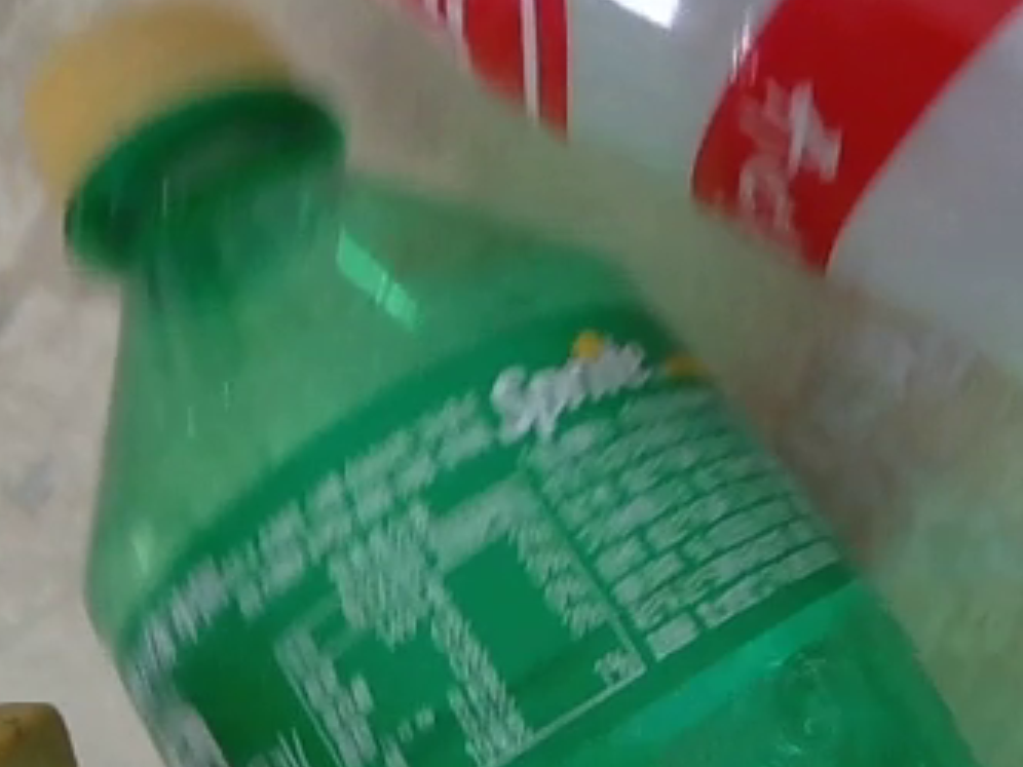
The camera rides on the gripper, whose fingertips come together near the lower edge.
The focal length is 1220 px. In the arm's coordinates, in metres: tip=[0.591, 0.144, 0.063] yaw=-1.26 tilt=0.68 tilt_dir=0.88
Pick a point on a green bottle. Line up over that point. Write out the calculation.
Green bottle: at (580, 673)
Where the gripper would land: (642, 762)
Offset right in the picture ≈ 0.002 m
Offset up in the picture ≈ 0.009 m
Picture right, in the arm's axes = (cos(yaw), sin(yaw)) = (cos(-1.26), sin(-1.26)) = (0.306, -0.952)
Picture up, in the arm's axes = (-sin(yaw), cos(yaw)) = (0.952, 0.306)
Move = offset right · picture right + offset up · picture up = 0.002 · (0.306, -0.952) + 0.009 · (0.952, 0.306) = (0.009, 0.001) m
New position = tip + move = (0.591, 0.144) + (0.009, 0.001) = (0.600, 0.145) m
Length of the move = √(0.009² + 0.001²) = 0.009 m
Lined up before moving (within 0.02 m)? 0.009 < 0.02, so yes
